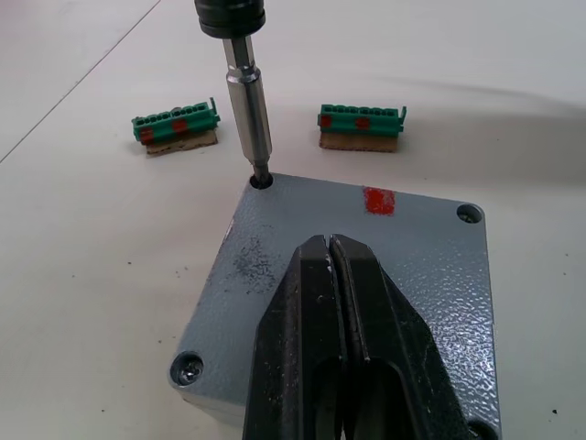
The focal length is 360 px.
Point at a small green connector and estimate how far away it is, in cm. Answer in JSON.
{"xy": [168, 126], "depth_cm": 20.2}
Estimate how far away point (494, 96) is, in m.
0.238
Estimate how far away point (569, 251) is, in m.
0.167
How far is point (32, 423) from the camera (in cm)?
12.6
